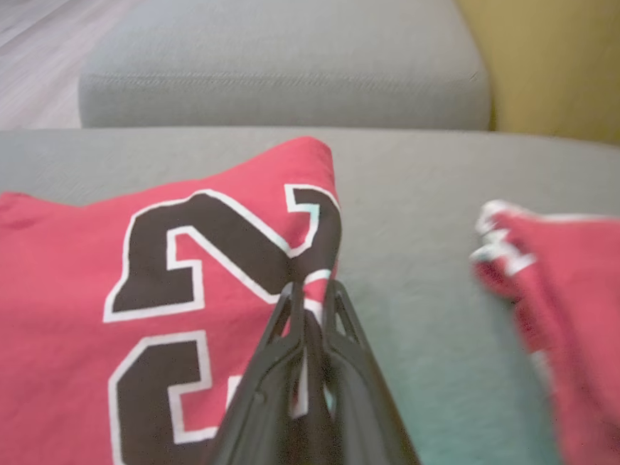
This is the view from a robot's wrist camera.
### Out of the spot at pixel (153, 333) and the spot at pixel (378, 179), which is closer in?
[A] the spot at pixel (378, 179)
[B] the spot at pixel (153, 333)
B

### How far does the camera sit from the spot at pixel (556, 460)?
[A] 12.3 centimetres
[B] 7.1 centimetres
A

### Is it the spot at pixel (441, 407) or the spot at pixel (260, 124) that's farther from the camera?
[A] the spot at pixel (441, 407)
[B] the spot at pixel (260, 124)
B

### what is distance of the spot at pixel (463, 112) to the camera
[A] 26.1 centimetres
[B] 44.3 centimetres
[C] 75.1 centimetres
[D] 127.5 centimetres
B

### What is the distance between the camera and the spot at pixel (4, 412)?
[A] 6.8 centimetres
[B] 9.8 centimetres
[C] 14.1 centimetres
B

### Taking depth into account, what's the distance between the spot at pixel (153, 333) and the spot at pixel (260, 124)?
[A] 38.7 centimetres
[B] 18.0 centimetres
A

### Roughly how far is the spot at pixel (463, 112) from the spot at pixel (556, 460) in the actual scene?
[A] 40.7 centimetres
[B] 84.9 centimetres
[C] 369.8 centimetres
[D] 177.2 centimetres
A

